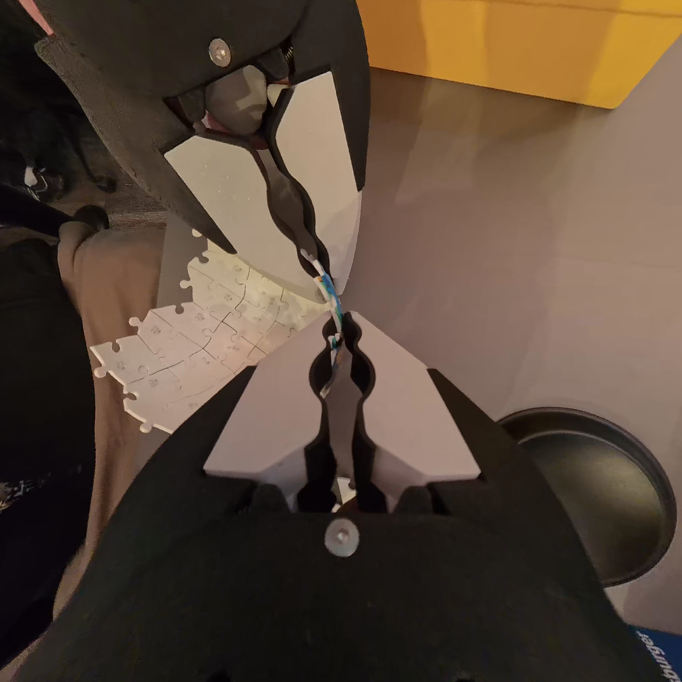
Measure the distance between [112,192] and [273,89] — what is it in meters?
1.61

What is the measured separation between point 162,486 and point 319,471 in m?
0.04

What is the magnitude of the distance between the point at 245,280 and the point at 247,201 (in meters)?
0.09

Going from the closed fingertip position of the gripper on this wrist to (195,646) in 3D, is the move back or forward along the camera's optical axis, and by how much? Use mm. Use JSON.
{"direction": "back", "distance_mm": 114}

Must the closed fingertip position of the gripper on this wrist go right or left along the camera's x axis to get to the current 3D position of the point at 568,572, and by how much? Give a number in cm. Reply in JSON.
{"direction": "right", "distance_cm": 3.9}

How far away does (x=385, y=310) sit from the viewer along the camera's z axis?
0.616 feet

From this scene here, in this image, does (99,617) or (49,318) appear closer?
(99,617)

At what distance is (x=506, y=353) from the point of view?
0.537ft

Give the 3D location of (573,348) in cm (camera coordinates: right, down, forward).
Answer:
(12.5, 0.4, 15.4)

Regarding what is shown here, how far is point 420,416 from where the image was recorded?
0.255 feet

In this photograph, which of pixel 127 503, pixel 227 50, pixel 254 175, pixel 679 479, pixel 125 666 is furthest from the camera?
pixel 679 479

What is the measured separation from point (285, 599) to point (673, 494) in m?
0.19

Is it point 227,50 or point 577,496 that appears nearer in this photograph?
point 227,50

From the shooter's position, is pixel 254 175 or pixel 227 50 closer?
pixel 227 50

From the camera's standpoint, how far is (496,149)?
0.17m

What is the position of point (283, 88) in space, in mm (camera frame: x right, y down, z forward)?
(-21, -94, 107)

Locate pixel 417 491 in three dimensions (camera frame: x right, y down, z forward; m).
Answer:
(0.016, 0.031, 0.060)

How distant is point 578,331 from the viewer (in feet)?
0.50

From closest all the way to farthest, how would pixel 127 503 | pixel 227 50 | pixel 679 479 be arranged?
pixel 127 503, pixel 227 50, pixel 679 479

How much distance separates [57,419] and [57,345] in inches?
2.59

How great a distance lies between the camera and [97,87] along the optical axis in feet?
0.27

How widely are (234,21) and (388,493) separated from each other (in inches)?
5.34

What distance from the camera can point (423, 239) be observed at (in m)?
0.18

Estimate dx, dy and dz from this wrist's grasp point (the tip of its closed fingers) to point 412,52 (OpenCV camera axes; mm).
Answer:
(42, -157, 18)

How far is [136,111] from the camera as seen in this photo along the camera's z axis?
0.09 metres

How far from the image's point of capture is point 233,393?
84 mm

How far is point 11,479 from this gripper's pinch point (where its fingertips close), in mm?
285
